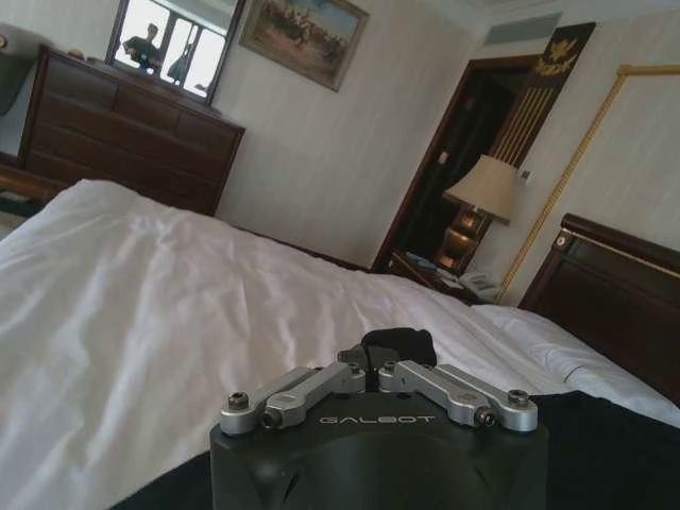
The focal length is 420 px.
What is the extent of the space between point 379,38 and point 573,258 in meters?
2.240

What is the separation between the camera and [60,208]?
984 mm

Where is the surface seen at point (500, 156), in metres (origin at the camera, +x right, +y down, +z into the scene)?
(1.070, -0.695, 2.803)

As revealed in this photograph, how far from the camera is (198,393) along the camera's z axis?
0.608 metres

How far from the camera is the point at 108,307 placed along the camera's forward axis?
714mm

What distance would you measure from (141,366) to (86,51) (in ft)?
9.552

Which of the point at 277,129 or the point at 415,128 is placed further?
the point at 415,128

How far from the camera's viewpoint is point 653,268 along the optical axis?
1749 millimetres

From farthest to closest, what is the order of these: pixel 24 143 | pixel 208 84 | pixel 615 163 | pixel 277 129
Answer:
pixel 277 129
pixel 208 84
pixel 24 143
pixel 615 163

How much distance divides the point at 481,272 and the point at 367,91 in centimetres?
174.8

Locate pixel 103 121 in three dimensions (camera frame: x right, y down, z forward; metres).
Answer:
(-1.407, -0.821, 2.463)

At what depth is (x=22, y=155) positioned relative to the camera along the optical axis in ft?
7.886

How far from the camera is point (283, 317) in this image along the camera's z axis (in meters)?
0.978

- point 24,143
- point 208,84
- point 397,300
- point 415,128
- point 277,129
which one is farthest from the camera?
point 415,128

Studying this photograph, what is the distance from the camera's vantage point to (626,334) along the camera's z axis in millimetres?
1775

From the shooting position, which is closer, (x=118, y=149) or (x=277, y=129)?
(x=118, y=149)

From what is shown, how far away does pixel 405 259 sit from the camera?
2.466 m

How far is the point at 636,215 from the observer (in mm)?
1909

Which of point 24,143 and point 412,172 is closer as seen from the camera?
point 24,143

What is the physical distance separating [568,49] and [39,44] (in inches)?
119.16

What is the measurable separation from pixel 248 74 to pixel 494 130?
2011 millimetres

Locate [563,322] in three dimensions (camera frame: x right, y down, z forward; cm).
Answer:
(109.0, 30.5, 204.5)

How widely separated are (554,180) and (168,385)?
2.387 meters
